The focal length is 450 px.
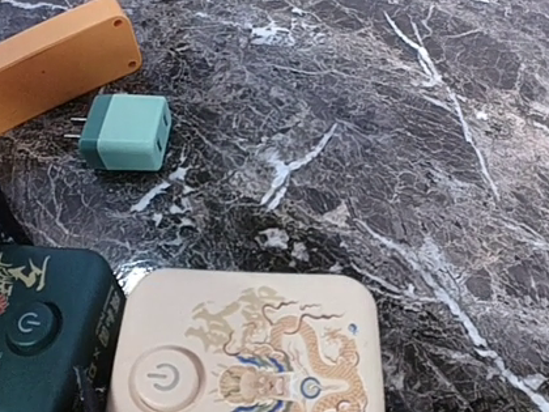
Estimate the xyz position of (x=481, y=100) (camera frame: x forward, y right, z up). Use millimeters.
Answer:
(276, 141, 70)

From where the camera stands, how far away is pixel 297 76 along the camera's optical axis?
28.4cm

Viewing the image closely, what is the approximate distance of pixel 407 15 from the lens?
0.32 m

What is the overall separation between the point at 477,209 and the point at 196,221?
15.7 cm

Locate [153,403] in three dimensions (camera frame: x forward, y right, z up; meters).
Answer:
(0.078, -0.023, -0.038)

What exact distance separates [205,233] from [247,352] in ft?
0.49

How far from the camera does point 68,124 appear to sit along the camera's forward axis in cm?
26.8

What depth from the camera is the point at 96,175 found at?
24.9 centimetres

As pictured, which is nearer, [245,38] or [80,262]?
[80,262]

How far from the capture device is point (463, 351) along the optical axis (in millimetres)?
200

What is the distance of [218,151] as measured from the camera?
0.842ft

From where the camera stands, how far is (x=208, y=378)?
0.08 meters

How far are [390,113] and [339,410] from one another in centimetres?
22.2

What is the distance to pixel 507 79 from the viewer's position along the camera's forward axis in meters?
0.29

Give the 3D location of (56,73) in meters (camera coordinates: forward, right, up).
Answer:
(0.254, -0.139, 0.084)

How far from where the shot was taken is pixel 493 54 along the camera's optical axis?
299 millimetres

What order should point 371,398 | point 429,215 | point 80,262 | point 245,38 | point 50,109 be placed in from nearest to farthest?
1. point 371,398
2. point 80,262
3. point 429,215
4. point 50,109
5. point 245,38

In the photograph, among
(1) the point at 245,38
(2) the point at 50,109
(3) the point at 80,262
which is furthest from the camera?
(1) the point at 245,38

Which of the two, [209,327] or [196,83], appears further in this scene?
[196,83]

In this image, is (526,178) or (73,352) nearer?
(73,352)

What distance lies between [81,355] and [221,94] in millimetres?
214

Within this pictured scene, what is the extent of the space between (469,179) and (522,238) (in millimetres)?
46

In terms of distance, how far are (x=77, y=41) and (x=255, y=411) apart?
0.809ft
